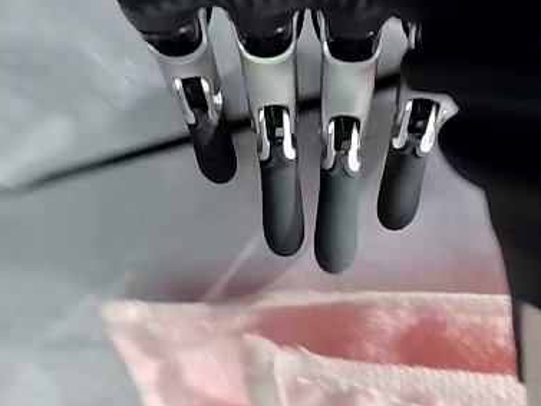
> At what distance from the camera does pixel column 211, row 261 appear? Give it in meters. Just the number.
0.242
> Farther one, pixel column 131, row 88 or pixel column 287, row 279?
pixel column 287, row 279
> How far is pixel column 515, row 207 from me, looking through this camera? Give it in meters. Just the number.
0.066
> Pixel column 81, row 46 and pixel column 40, row 355: how much farther off is the second one? Give it in meters. Just the number.
0.169
> Does pixel column 281, row 241 fall at a range of less than 0.41 m from the camera? Answer yes or no.
yes
> If you measured straight from pixel column 211, row 261 to pixel column 515, row 207 with a ruler, what would you get? Give it in meters. Just the number.
0.191
